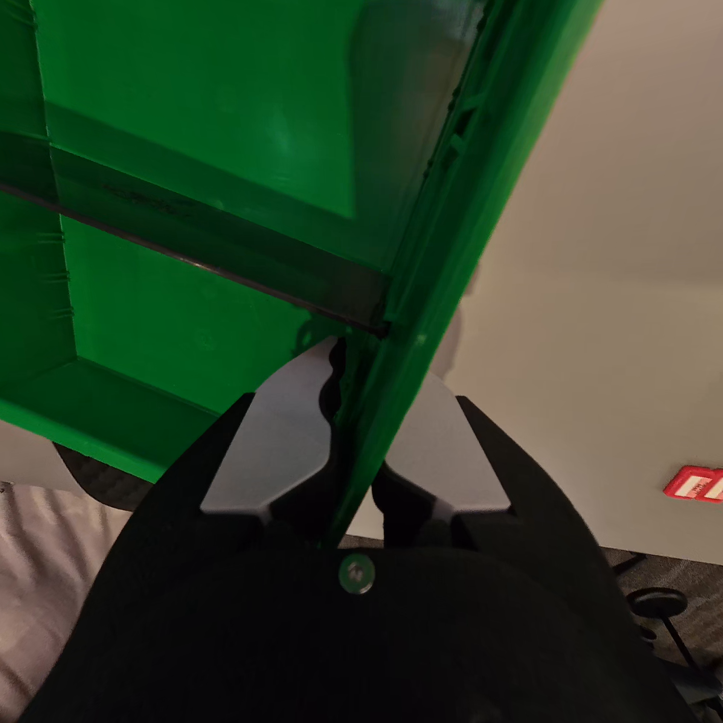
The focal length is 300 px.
As the crow flies, the surface at <133, 287> to the surface at <139, 299> is 0.7cm.
Of the surface at <139, 299> and the surface at <23, 513>, the one nearer the lens is the surface at <139, 299>.
Relative to the camera, the surface at <325, 484> sits at a depth of 7.1cm.
Judging by eye, the surface at <655, 601> is 142.1cm from the camera.
